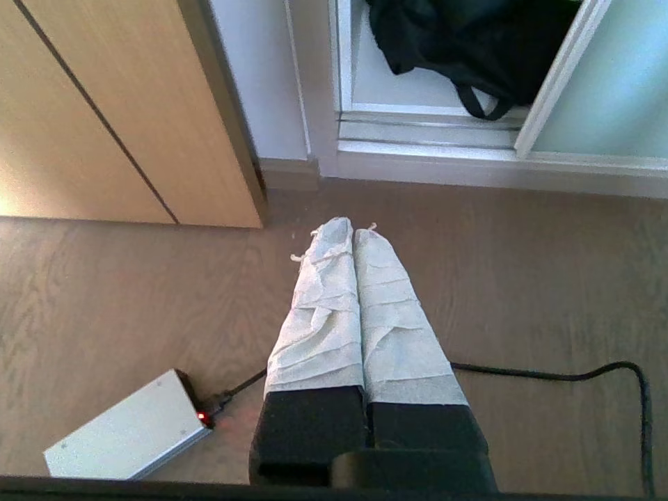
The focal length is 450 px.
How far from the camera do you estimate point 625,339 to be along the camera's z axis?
715 mm

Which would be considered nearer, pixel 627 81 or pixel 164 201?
pixel 627 81

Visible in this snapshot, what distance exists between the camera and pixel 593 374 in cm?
69.3

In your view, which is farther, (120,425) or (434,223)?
(434,223)

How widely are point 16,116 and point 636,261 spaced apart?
94.8 cm

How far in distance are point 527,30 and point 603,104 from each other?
0.21 metres

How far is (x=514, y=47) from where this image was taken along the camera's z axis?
781 millimetres

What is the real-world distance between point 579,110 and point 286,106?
1.408 feet

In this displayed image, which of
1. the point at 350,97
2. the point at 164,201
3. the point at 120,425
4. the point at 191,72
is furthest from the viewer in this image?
the point at 350,97

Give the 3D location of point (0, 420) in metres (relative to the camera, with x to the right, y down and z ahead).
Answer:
(-0.538, 0.275, 0.685)

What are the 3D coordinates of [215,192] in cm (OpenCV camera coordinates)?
(-18.6, -9.1, 69.6)

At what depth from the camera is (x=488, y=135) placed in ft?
2.62

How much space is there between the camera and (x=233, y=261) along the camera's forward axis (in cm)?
78.8

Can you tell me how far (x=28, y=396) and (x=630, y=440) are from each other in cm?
91.9

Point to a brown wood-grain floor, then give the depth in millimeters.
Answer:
(34,292), 776 millimeters

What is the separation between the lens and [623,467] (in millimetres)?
639

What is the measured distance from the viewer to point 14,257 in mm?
806

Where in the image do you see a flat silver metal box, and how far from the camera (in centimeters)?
(127, 435), 61.8 centimeters

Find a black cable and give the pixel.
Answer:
(555,376)

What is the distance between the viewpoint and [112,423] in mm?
626
